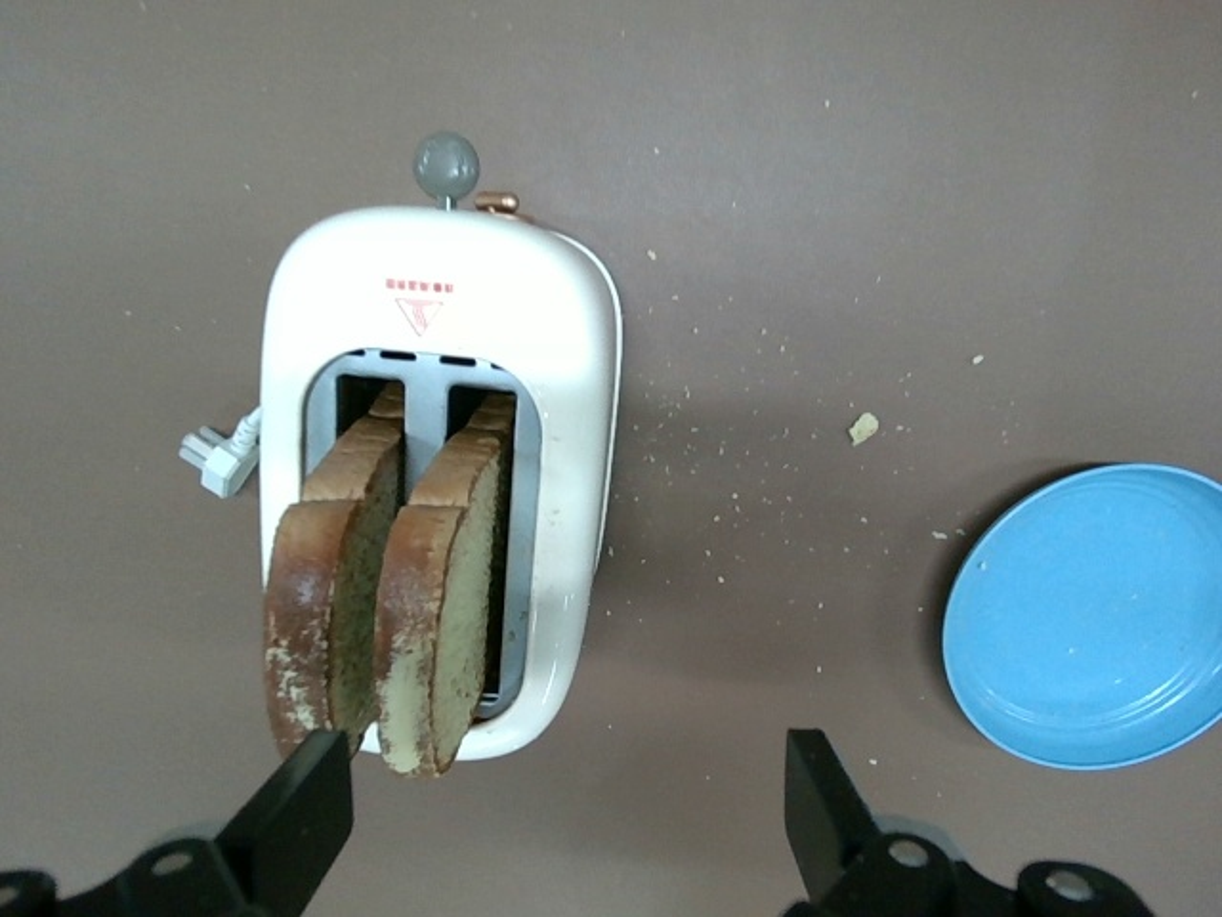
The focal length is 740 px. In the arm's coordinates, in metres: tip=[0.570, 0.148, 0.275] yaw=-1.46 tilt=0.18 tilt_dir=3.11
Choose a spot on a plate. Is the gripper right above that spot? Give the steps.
Plate: at (1083, 612)
Where the gripper would land: (599, 534)
Offset right in the picture ≈ 0.292 m
Offset up in the picture ≈ -0.111 m
Picture right, in the arm's axes = (cos(yaw), sin(yaw)) = (cos(-1.46), sin(-1.46)) = (0.111, -0.994)
Picture up, in the arm's axes = (-sin(yaw), cos(yaw)) = (0.994, 0.111)
Move = offset right · picture right + offset up · picture up = 0.292 · (0.111, -0.994) + (-0.111) · (0.994, 0.111) = (-0.078, -0.303) m
New position = tip + move = (0.570, 0.148) + (-0.078, -0.303) = (0.492, -0.155) m
Distance to move = √((-0.078)² + (-0.303)²) = 0.313 m
Lined up (within 0.02 m)? 0.313 ≥ 0.02, so no
